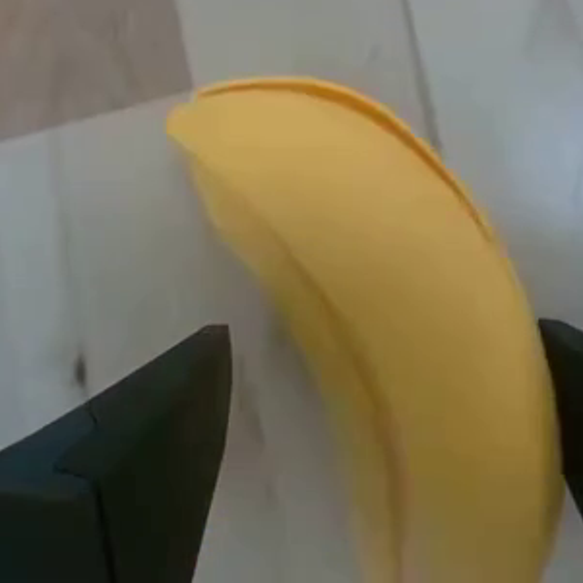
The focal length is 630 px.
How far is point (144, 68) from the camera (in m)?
0.12
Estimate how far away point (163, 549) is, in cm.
7.4
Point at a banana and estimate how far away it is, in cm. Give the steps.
Pixel: (357, 231)
Opposite edges: (308, 362), (514, 272)
Span in pixels = sqrt((514 - 308)^2 + (362 - 272)^2) = 225 px
Real span: about 3.5 cm
Distance = focal length * real span / span in pixels = 630 * 3.5 / 225 = 9.8 cm
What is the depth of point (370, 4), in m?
0.12
